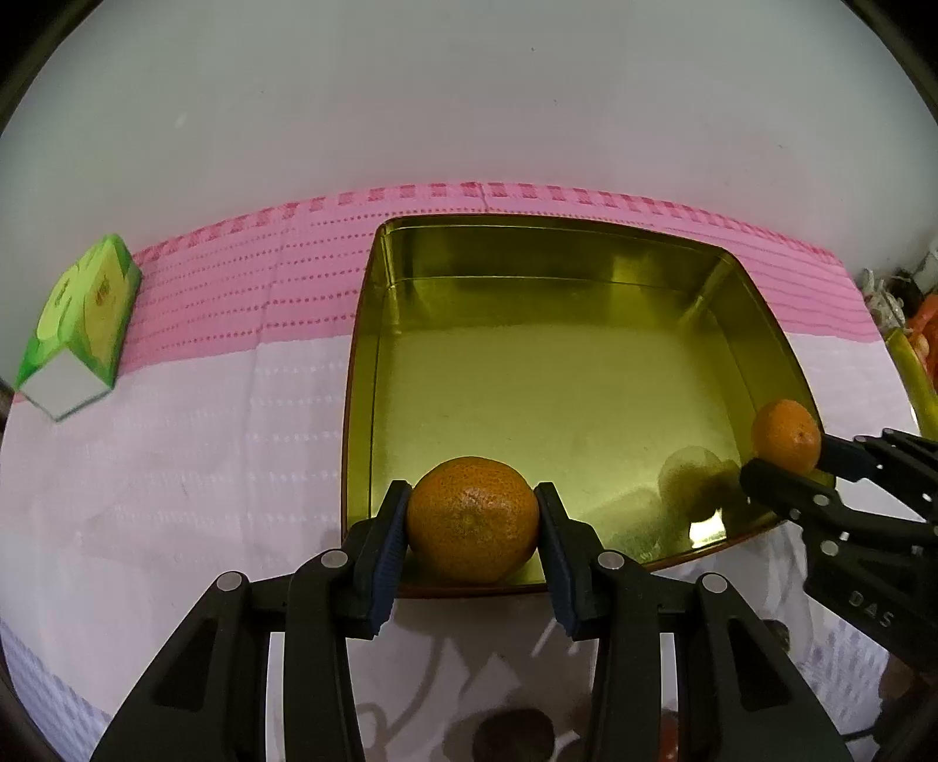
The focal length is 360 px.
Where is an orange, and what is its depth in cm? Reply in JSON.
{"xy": [473, 514], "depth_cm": 9.4}
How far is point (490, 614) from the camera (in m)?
0.126
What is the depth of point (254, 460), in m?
0.151
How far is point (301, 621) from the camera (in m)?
0.056
